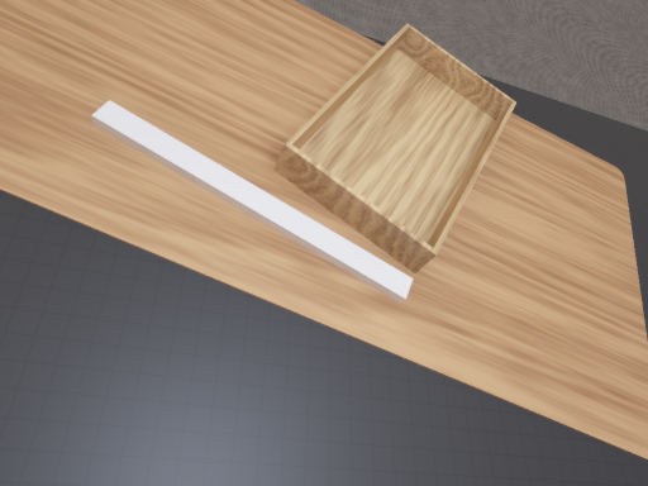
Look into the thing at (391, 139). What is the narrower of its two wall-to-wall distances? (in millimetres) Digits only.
100
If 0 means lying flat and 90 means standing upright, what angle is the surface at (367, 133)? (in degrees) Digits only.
0
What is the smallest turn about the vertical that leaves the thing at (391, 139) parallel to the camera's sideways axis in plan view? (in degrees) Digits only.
59
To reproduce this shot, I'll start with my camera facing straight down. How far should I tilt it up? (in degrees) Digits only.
36
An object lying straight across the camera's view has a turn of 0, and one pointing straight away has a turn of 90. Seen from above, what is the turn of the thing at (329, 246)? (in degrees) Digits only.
24
